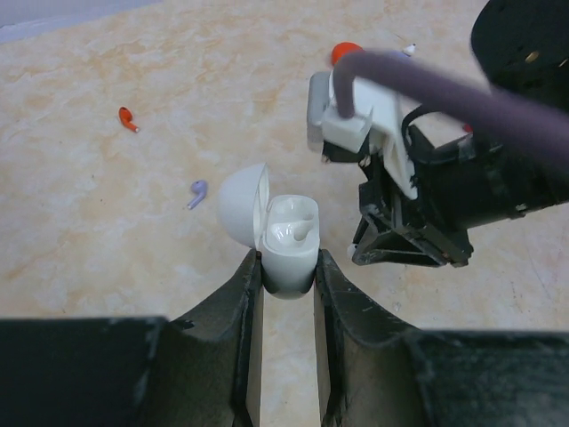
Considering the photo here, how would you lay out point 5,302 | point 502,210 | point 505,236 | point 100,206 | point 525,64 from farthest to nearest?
point 505,236 > point 100,206 > point 5,302 > point 502,210 > point 525,64

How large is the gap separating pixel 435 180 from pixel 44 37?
20.43 inches

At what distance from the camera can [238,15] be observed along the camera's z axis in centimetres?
52.2

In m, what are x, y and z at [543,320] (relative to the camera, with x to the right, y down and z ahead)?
(0.256, 0.107, 0.345)

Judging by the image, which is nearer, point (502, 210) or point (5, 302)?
point (502, 210)

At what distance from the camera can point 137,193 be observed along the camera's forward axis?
35.7cm

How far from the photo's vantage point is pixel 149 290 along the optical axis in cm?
31.2

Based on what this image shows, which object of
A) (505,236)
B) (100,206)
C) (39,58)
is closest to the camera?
(100,206)

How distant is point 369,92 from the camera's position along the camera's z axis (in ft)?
0.556

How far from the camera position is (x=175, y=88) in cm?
43.4

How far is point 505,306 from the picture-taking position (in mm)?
347

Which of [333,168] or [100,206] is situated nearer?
[100,206]

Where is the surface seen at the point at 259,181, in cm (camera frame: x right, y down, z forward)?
(-1.1, -1.2, 12.6)

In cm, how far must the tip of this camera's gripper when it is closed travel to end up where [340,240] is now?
21.8

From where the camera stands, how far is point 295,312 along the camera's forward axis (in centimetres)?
31.9

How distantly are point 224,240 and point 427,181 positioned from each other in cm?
20.5

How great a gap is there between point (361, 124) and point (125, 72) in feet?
1.288

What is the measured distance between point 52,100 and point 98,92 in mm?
50

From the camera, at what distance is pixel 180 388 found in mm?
45

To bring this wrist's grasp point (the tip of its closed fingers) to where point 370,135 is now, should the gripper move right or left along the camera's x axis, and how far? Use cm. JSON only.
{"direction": "right", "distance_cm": 4.0}

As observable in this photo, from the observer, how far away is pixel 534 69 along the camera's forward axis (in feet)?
0.409

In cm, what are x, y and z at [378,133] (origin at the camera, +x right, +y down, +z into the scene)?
(4.4, -4.0, 17.2)

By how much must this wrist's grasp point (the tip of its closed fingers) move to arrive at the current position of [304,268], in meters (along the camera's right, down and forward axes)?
(0.004, -0.001, -0.031)

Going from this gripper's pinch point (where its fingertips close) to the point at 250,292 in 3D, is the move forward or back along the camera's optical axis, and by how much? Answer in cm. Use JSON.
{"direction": "back", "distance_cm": 5.1}

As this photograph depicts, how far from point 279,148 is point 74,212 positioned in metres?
0.225

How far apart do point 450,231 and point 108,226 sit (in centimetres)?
30.2

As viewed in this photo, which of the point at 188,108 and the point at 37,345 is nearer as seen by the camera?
the point at 37,345
